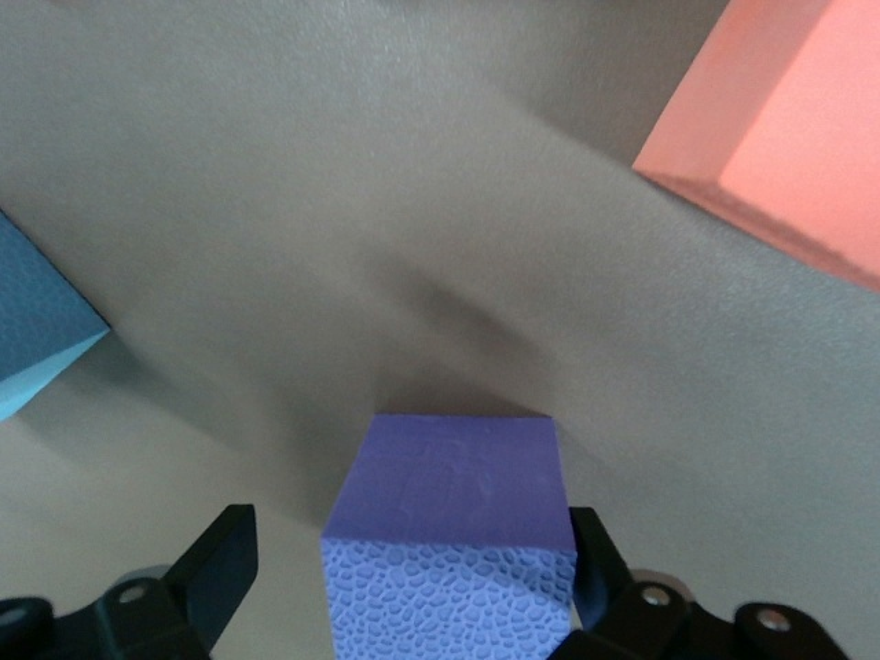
If the frame were rotated by one half-turn, where would the purple foam cube at (447, 542) sit relative to the light blue block at (50, 326), left or right? Left
Reading the objects left to right like words in a sentence, does the purple foam cube at (447, 542) come after or before the light blue block at (50, 326)? After
